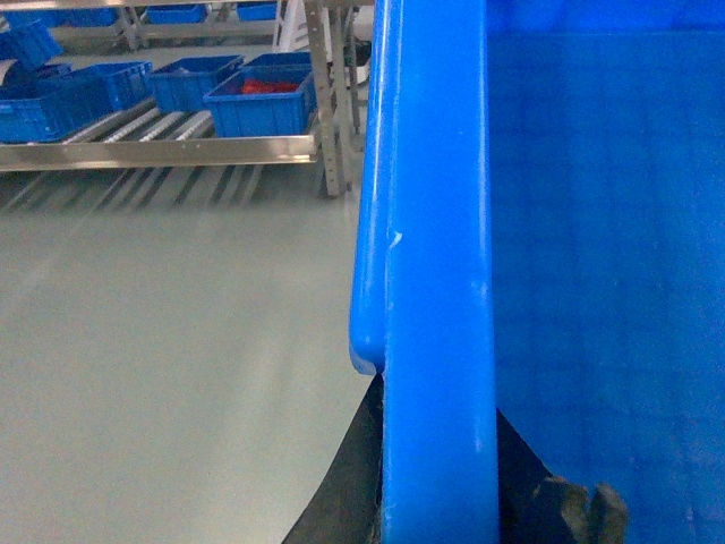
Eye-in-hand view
The spot at pixel <634, 375> is how far from the camera? Answer in centimeters. Tell me briefly. Answer: Roughly 21.2 cm from the viewpoint.
Estimate the camera's range to the spot at pixel <483, 120>. Answer in centimeters. Tell me briefly. Answer: 7.2 cm from the camera.
what depth is the spot at pixel <484, 340> at
Answer in centimeters. Tell me briefly. Answer: 6.3 cm from the camera.
Tell me how much more distant the spot at pixel <677, 351> is than the spot at pixel <401, 324>. Answer in centimeters. Tell me briefly. Answer: About 15.0 cm.
camera to the spot at pixel <305, 103> distance pls
Answer in centimeters. Tell me briefly. Answer: Roughly 169.3 cm from the viewpoint.
Depth estimate for the spot at pixel <206, 119>, please. Answer in centimeters. Tell me briefly. Answer: Estimated at 192.4 cm.
